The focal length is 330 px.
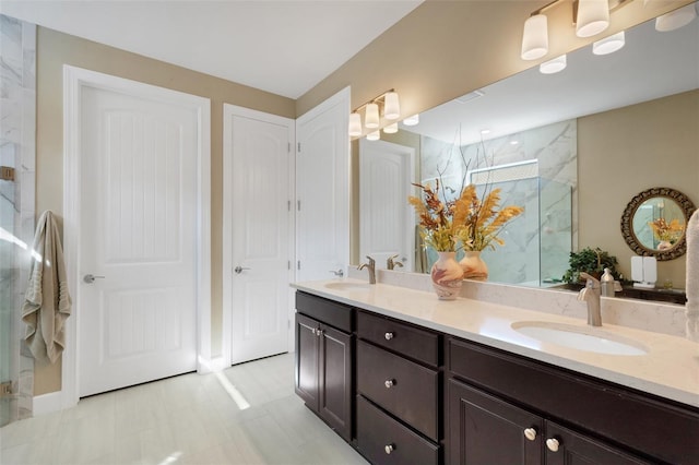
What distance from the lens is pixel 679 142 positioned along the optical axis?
1.10m

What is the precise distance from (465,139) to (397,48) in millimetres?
911

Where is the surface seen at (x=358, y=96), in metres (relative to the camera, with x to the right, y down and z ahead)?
(0.07, -1.08, 2.58)

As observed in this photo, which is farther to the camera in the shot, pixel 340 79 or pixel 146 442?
pixel 340 79

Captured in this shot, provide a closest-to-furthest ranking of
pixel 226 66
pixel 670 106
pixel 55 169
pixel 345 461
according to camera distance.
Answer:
pixel 670 106 → pixel 345 461 → pixel 55 169 → pixel 226 66

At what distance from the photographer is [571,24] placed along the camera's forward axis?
136cm

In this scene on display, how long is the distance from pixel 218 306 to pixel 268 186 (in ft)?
4.00

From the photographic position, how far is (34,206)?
2.19 m

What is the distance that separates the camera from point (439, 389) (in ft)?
4.13

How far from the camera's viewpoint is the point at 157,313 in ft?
8.93

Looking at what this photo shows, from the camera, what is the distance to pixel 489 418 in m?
1.09

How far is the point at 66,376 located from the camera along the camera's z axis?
229 cm

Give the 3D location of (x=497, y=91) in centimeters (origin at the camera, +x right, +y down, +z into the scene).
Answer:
(75, -72, 166)

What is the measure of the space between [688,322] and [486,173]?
103 centimetres

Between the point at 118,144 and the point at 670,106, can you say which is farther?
the point at 118,144

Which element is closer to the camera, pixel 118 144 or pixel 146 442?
pixel 146 442

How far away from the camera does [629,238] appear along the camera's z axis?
122 centimetres

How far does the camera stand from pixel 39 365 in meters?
2.21

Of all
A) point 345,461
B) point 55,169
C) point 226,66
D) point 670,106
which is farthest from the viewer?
point 226,66

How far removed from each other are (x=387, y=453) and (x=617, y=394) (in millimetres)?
1048

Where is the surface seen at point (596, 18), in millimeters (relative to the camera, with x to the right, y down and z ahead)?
(945, -820, 1243)

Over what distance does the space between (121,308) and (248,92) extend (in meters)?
2.18

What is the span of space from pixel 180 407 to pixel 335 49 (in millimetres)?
2884
